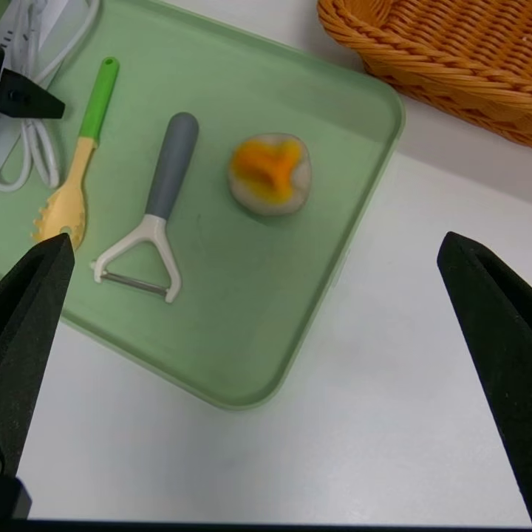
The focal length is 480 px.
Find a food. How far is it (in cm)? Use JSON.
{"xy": [270, 167], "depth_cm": 32.0}
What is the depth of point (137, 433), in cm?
33.4
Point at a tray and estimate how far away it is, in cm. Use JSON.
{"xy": [217, 340], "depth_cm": 34.1}
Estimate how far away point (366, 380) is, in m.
0.324
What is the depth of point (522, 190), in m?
0.341
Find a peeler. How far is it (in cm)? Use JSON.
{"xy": [181, 137], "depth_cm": 35.9}
